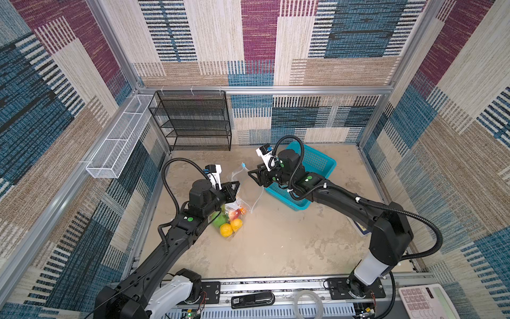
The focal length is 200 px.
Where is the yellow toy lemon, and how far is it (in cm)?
(237, 224), 87.7 cm
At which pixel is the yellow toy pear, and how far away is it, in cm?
(226, 229), 85.3 cm
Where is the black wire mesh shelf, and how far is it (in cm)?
(192, 120), 112.4 cm
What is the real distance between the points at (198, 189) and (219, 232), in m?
0.36
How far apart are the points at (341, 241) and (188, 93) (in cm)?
95.2
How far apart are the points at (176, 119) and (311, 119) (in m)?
0.75
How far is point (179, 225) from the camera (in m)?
0.56
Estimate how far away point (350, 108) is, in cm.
108.0
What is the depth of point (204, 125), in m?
1.14
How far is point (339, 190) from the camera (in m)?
0.55
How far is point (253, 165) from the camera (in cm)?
113.2
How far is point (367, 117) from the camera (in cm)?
112.0
